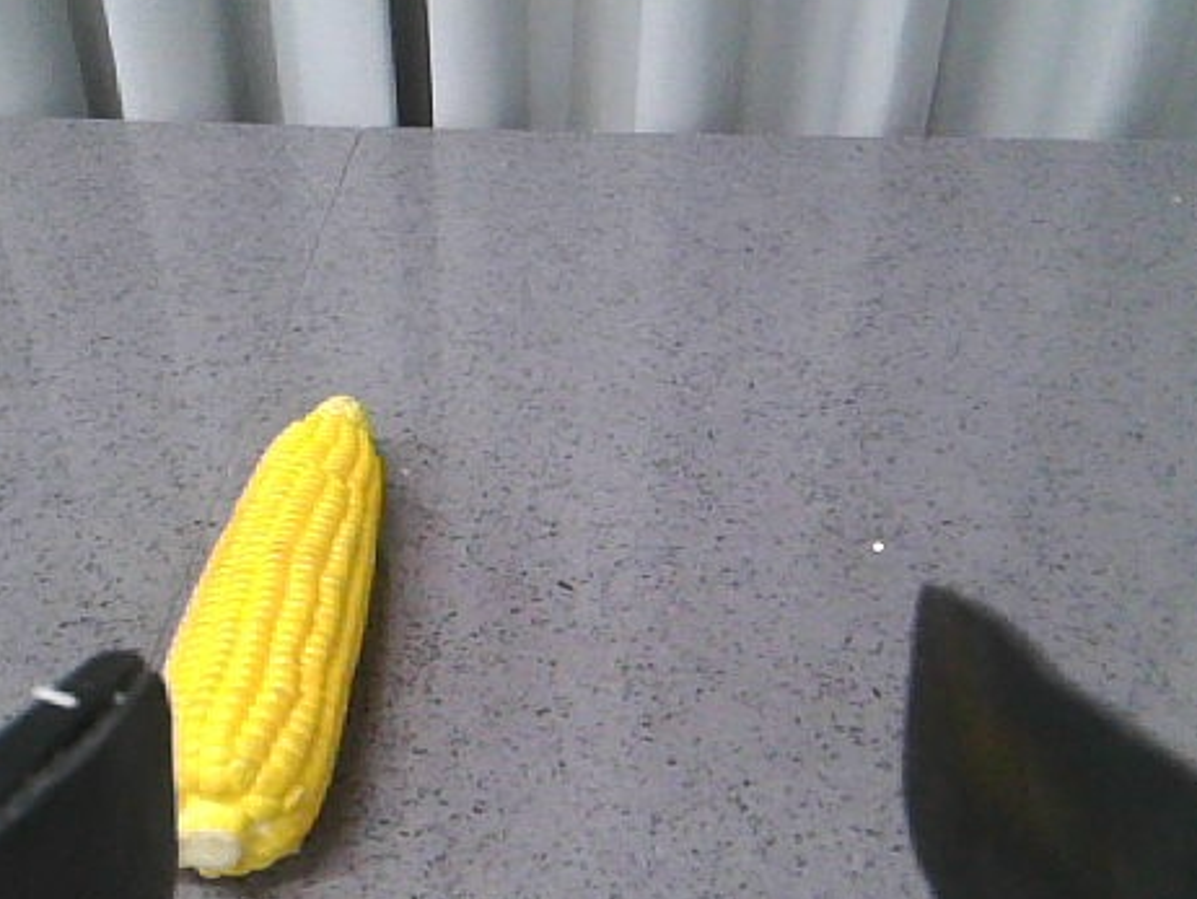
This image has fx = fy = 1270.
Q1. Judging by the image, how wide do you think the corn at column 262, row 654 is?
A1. About 4.7 cm, judging by the image.

